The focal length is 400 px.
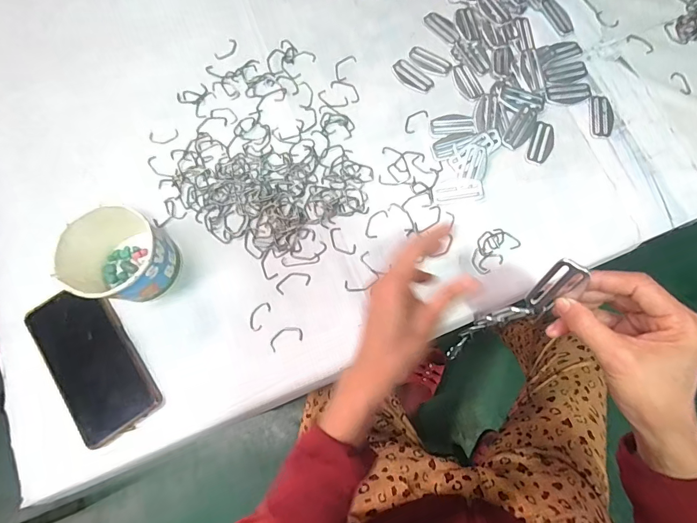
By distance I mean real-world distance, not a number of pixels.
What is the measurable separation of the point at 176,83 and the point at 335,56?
0.683 ft

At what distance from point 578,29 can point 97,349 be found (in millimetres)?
713

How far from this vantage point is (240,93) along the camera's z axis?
53.7cm

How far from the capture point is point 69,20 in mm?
588

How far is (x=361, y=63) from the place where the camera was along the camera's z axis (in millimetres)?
531

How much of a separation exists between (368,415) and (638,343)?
0.638 feet

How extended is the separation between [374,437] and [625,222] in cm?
41.0

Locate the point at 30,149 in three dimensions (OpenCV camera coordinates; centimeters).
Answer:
(-38.2, -13.7, 53.3)

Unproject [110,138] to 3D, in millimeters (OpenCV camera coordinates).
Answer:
(-294, -154, 539)

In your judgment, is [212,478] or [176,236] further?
[212,478]

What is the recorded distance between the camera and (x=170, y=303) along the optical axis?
18.65 inches

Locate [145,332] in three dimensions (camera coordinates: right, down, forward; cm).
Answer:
(-21.9, 7.8, 46.6)

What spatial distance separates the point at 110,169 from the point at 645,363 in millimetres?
588

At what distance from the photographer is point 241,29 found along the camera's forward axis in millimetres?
559

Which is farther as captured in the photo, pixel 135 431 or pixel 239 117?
pixel 239 117

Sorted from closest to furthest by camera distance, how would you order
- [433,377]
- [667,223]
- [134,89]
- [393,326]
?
[393,326] → [667,223] → [134,89] → [433,377]

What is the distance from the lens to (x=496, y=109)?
489 millimetres

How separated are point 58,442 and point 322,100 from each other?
475mm

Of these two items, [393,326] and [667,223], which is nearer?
[393,326]

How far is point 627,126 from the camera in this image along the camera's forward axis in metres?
0.471

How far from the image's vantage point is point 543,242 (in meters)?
0.442

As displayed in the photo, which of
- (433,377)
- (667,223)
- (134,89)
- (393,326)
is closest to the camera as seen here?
(393,326)

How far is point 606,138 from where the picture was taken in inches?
18.47
